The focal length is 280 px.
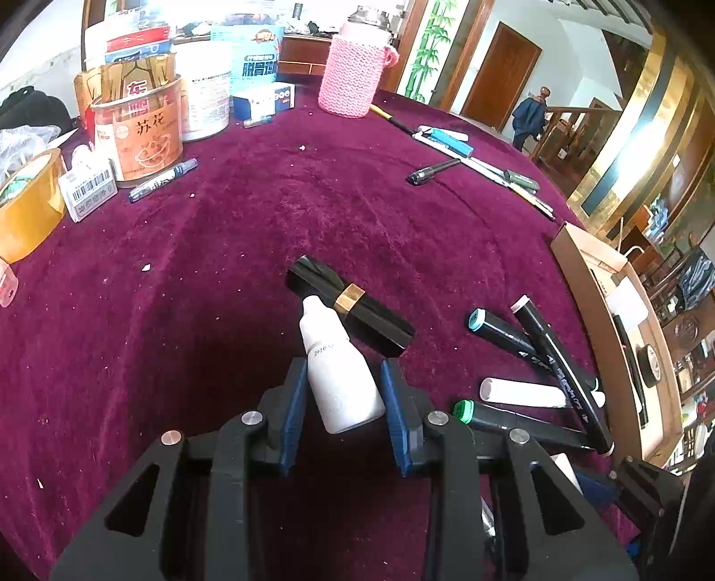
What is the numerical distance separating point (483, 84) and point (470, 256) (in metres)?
5.018

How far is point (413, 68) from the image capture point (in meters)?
0.906

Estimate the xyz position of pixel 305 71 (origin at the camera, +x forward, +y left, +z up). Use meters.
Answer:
(0.775, 0.180, 0.810)

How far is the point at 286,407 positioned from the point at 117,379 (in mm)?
93

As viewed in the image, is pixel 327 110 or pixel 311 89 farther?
pixel 311 89

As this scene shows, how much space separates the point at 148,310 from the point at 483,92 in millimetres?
5202

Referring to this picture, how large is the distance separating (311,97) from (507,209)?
0.329m

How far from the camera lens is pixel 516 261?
0.234 metres

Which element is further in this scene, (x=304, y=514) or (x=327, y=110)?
(x=327, y=110)

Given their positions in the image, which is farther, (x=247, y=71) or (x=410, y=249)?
(x=247, y=71)

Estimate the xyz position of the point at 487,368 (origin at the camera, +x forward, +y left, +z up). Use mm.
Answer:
(154, -81, -48)

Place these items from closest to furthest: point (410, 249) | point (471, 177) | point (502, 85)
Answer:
point (410, 249) → point (471, 177) → point (502, 85)

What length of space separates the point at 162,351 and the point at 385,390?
10.6 centimetres

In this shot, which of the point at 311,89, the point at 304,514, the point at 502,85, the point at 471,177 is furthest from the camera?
the point at 502,85

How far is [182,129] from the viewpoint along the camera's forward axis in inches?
7.85

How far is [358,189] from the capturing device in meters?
0.225

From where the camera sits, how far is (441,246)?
209mm

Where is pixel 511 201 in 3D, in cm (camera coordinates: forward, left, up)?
(31.8, -20.9, 11.9)

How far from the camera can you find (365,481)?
0.332 ft

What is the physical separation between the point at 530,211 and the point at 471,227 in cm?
16.6

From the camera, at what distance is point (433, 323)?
6.42 inches

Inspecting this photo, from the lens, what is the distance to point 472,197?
0.282m

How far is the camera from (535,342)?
0.502 feet
